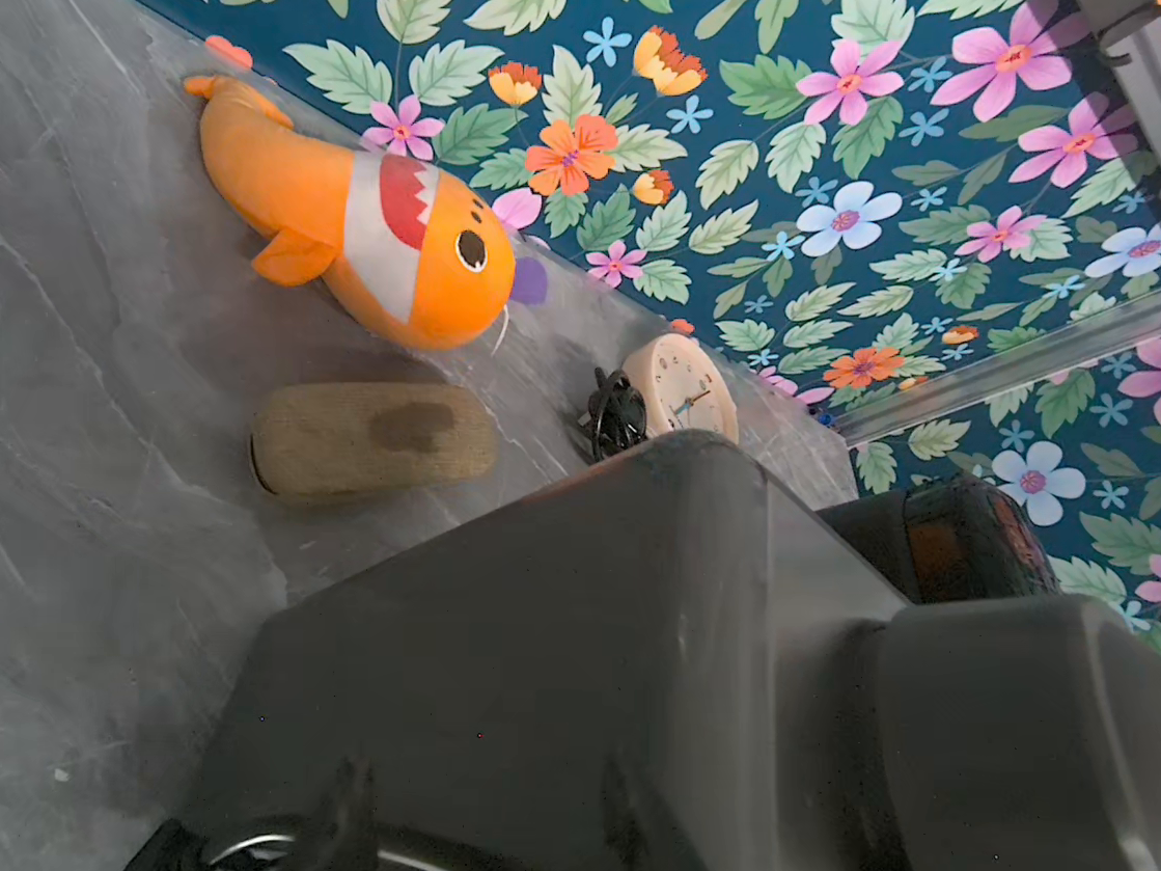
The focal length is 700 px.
Q1. To get the orange fish plush out of the picture by the shortest sideways route, do I slide it right or left?
A1. Left

Q2. Should the operator aim the camera further right or left to push the orange fish plush out of the frame sooner?
A2. Right

